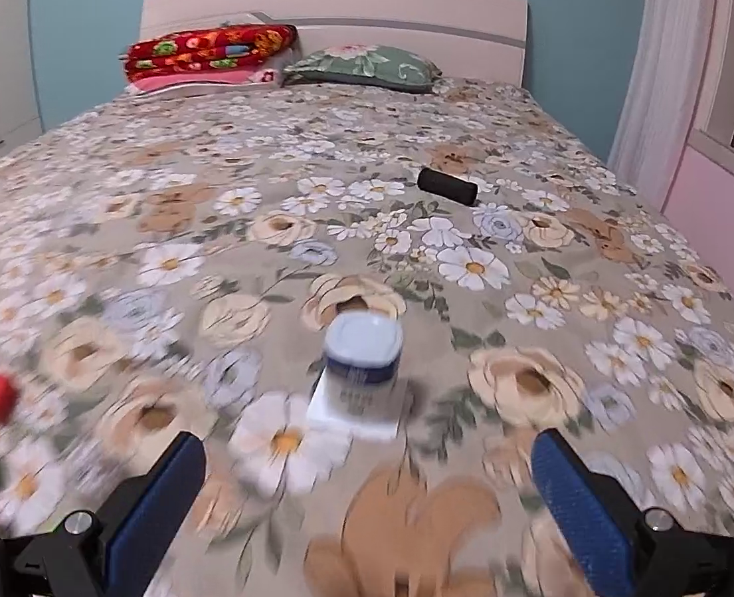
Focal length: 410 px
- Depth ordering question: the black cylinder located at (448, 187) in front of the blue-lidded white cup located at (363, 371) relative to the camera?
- No.
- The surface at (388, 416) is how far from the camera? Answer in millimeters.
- About 266 millimeters from the camera.
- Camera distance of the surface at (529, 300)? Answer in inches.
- Around 15.0 inches.
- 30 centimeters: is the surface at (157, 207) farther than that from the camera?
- Yes.
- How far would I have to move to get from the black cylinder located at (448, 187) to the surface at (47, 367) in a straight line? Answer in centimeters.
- About 52.6 centimeters.
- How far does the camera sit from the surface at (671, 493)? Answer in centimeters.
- Looks like 20.5 centimeters.
